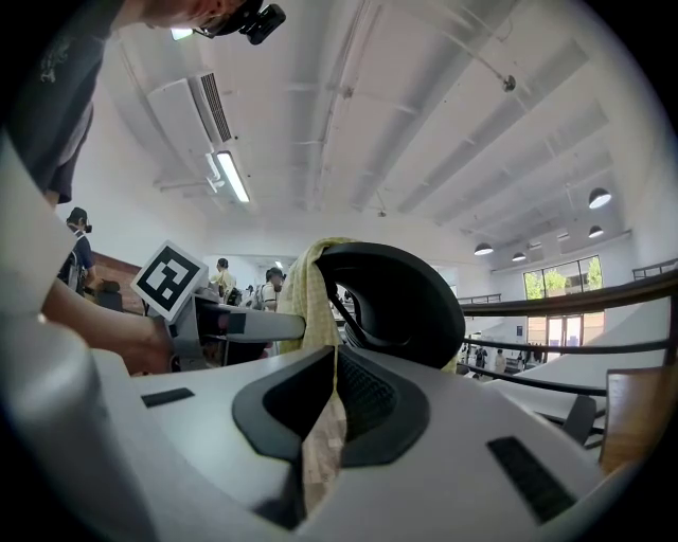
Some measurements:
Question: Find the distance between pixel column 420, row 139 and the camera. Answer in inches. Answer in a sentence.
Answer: Relative to the camera, pixel column 420, row 139 sits at a depth of 79.3 in.

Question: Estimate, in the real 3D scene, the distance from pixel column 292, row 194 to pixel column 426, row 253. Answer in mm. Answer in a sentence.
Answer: Measured in 3D, the distance from pixel column 292, row 194 to pixel column 426, row 253 is 3963 mm.

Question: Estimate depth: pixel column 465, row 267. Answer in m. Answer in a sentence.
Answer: Along the camera's viewing axis, pixel column 465, row 267 is 4.508 m out.

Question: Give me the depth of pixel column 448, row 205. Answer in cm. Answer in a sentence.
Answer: The depth of pixel column 448, row 205 is 354.3 cm.

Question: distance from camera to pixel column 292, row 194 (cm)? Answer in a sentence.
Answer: The estimated depth of pixel column 292, row 194 from the camera is 332.2 cm.

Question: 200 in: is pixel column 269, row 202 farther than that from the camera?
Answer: no

